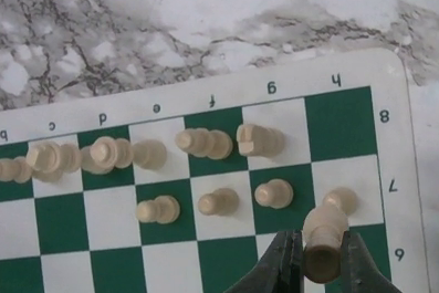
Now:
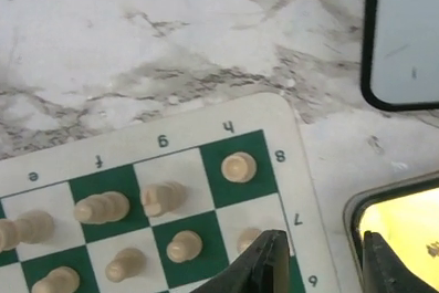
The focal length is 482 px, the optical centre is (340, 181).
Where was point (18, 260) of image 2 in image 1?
[133, 183]
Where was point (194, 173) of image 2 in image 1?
[296, 122]
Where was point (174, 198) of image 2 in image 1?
[271, 143]
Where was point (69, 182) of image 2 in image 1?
[184, 118]
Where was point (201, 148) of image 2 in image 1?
[306, 99]
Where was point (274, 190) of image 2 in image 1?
[373, 151]
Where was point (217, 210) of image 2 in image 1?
[313, 163]
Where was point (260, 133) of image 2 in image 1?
[367, 89]
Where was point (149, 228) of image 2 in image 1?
[247, 171]
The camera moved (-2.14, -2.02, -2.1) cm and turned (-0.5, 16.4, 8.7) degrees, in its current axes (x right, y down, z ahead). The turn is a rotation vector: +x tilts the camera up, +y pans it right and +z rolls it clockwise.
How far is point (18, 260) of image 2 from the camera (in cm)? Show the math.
Same point in image 1: (133, 183)
Lens distortion: too large to triangulate
Estimated depth ≈ 26.4 cm
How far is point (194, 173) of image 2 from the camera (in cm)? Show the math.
Same point in image 1: (296, 122)
Lens distortion: small
Without the rotation = (296, 122) rotated by (0.5, -16.4, -8.7) degrees = (140, 132)
Parallax in x = 140 - 194 = -54 px
Pixels from centre = 140 - 340 = -200 px
Depth = (focal length · move right - pixels from centre · move ahead) / parallax = (482 · (-2.14) - (-200) · (-2.1)) / (-54) = (-1031.48 - 420) / (-54) = -1451.48 / (-54) = 26.9 cm
